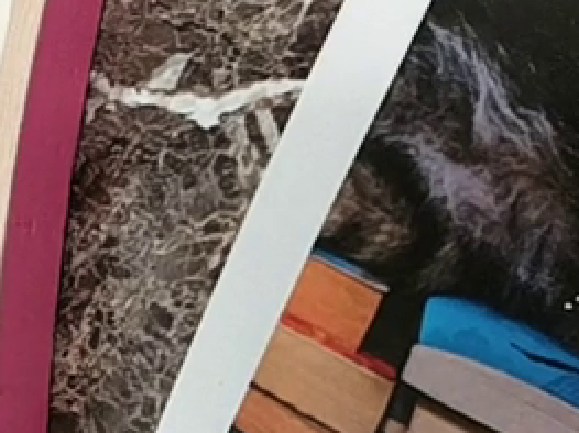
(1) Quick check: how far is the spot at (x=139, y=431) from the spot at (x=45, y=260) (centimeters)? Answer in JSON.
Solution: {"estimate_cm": 4.9}
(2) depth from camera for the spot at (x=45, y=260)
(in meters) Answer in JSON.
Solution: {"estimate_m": 0.182}
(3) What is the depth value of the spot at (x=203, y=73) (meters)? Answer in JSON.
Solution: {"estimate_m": 0.171}
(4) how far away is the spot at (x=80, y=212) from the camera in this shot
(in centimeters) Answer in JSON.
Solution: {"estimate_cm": 18.7}
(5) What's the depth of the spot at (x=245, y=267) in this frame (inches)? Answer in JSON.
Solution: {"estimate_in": 6.0}
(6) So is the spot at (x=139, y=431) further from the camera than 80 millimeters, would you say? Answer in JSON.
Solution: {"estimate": true}
